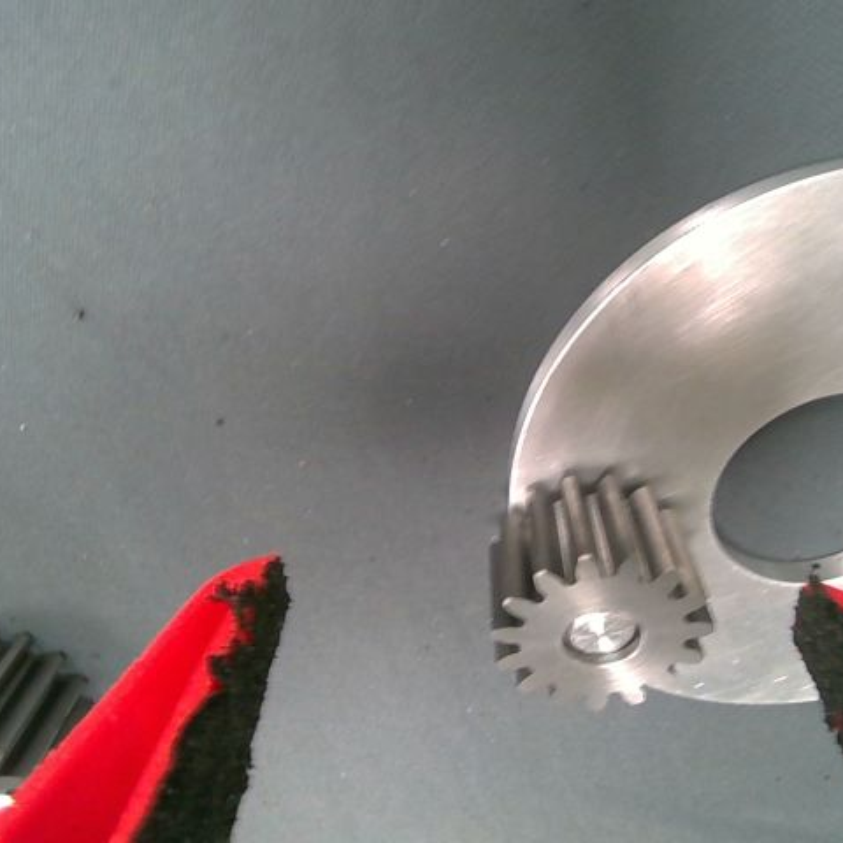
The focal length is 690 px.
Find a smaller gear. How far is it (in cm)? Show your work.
Pixel: (608, 613)
Endpoints: (581, 489), (611, 694)
Apparent size = √((611 - 581)² + (694 - 489)²) = 207 px
True size ≈ 4.1 cm
Distance = focal length × true size / apparent size = 690 × 4.1 / 207 = 13.7 cm
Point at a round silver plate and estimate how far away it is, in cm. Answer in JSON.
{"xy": [733, 324], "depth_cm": 12.9}
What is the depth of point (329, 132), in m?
0.118
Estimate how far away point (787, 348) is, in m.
0.131
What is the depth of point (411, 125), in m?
0.117
